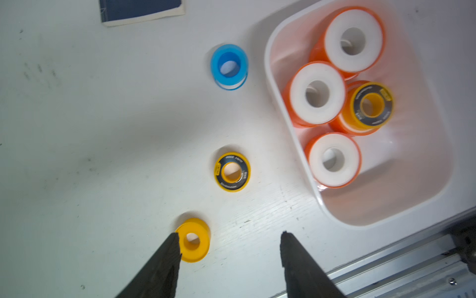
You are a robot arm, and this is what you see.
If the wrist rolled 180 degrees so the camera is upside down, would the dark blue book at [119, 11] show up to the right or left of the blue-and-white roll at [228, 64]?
right
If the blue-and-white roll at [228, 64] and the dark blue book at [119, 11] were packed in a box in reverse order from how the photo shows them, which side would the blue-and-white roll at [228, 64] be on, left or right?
left
